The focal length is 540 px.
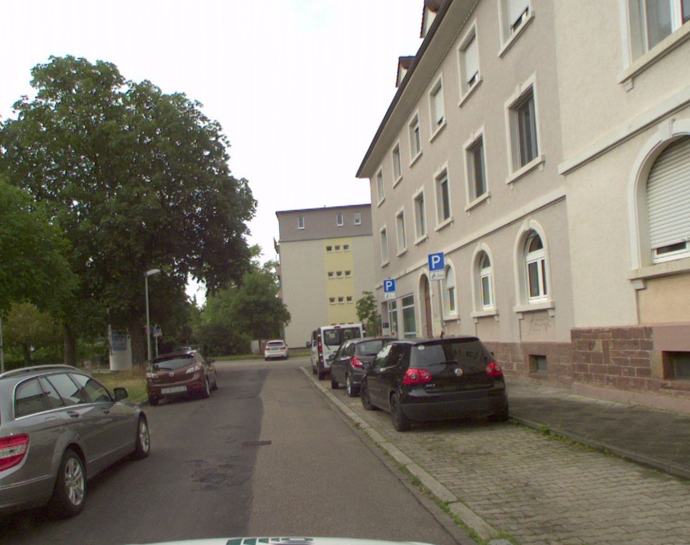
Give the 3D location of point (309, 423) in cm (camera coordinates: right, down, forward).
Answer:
(-69, 272, 956)

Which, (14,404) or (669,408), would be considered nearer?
(14,404)

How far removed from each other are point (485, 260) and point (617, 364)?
686 cm

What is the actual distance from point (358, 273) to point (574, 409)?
4986cm

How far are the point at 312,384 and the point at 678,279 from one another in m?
11.9

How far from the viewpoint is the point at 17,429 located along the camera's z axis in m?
3.86

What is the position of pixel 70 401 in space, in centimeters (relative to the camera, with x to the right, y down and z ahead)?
(-290, 132, 514)

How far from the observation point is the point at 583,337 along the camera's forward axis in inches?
407

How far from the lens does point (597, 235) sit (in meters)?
9.97

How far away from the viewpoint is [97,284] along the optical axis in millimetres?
23104

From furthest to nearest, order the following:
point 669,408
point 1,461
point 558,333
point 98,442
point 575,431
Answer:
point 558,333
point 669,408
point 575,431
point 98,442
point 1,461

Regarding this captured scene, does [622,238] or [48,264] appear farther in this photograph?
[48,264]

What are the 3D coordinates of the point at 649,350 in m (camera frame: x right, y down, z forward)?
(4.38, 1.19, 8.67)

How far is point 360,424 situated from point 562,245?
5.46 meters

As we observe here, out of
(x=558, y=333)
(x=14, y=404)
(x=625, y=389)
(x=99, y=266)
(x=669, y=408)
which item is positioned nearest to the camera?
(x=14, y=404)

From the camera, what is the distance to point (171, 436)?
8.73 m

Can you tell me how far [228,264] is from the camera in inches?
984

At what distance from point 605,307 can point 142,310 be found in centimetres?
2039

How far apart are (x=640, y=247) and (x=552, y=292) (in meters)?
3.09

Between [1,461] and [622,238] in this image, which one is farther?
[622,238]

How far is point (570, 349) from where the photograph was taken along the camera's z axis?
10.9m

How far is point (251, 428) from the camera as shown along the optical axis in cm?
897

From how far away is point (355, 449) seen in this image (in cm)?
733
